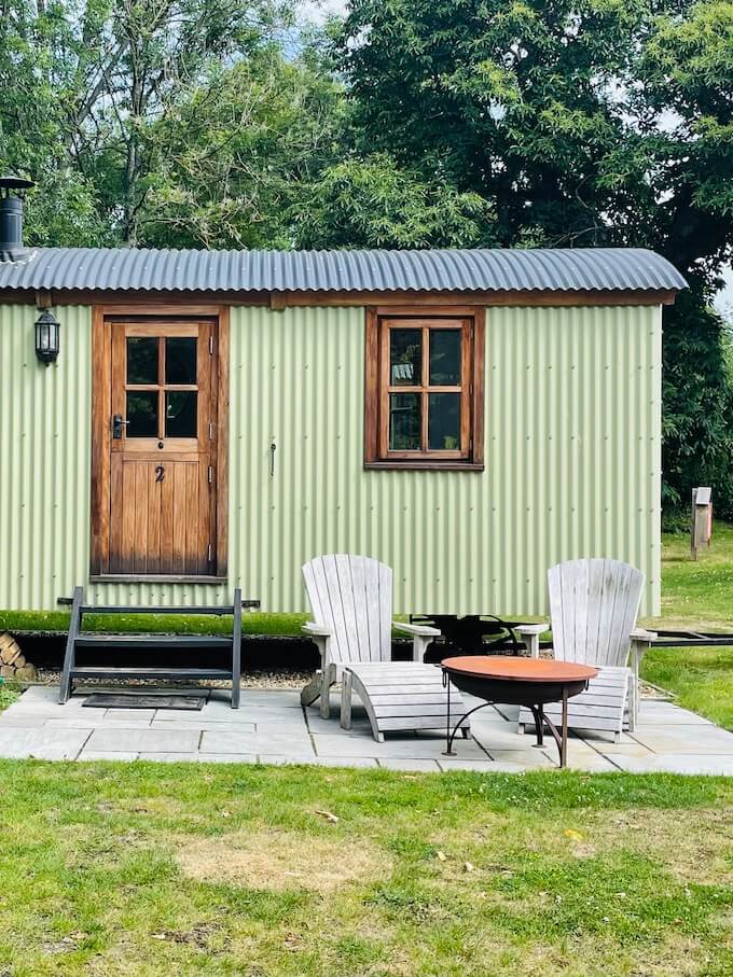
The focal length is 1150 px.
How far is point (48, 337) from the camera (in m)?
7.348
